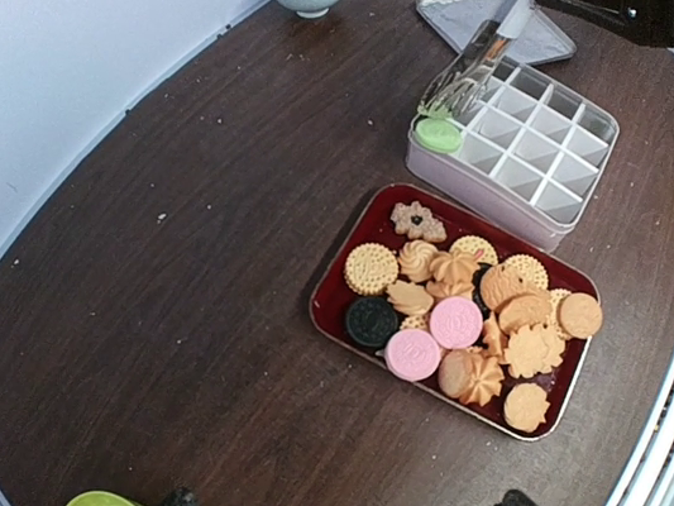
- Does the tan cookie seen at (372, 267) measure over 11 centimetres across? True or false?
- false
- What camera-frame translation would place the tan cookie seen at (372, 267) exactly where the red tray seen at (333, 296) is (left/right, up/down, forward/back)? Report lengths in cm. Round it.
- left 3 centimetres; down 3 centimetres; back 0 centimetres
